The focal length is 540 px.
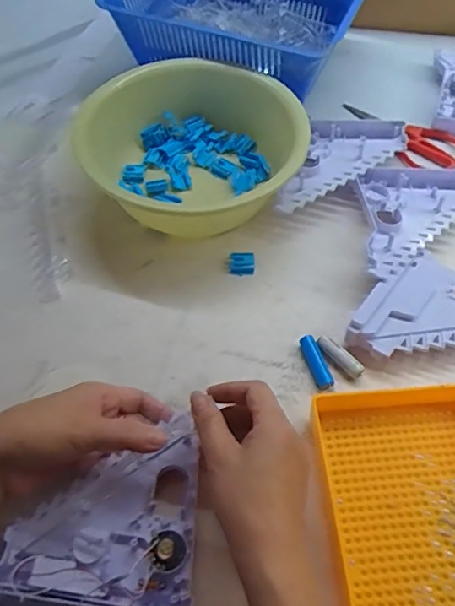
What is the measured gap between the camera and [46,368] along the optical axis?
48.0cm

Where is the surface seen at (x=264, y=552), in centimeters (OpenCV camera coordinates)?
(2.2, 14.5, 31.5)

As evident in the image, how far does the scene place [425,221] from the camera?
0.553m

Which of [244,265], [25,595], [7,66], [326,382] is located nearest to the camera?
[25,595]

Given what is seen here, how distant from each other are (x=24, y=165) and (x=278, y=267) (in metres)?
0.307

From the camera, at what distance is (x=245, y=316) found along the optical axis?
51.3 cm

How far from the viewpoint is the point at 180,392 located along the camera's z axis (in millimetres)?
472

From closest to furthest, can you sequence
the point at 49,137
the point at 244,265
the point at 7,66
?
the point at 244,265 → the point at 49,137 → the point at 7,66

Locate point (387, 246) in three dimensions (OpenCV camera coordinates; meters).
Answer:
(0.156, -0.056, 0.524)

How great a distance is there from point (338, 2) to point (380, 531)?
667mm

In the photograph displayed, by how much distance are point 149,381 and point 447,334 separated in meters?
0.269

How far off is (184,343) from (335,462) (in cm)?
16.8

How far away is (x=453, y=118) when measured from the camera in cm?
64.6

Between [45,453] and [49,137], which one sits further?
[49,137]

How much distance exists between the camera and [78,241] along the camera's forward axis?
21.94 inches

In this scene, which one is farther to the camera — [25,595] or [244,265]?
[244,265]

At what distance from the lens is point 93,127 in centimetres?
59.6

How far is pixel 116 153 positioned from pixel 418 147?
36.6 centimetres

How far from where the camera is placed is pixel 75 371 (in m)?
0.482

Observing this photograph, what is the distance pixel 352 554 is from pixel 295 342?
0.598 ft

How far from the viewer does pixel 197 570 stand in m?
0.395

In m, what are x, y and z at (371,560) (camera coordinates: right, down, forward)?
(0.104, 0.184, 0.388)
